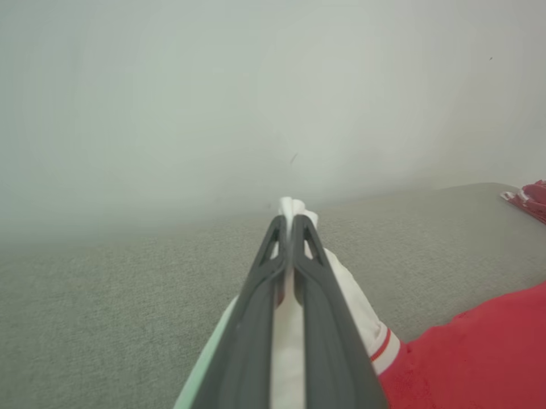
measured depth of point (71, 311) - 185 mm.
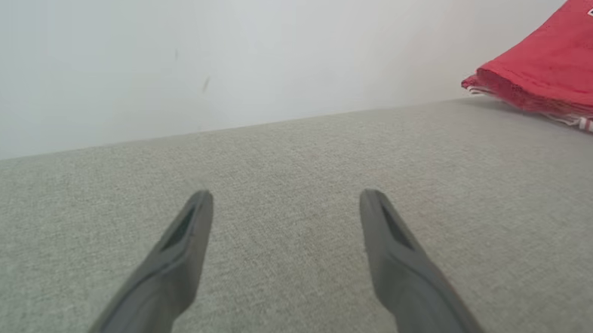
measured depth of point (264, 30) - 495 mm.
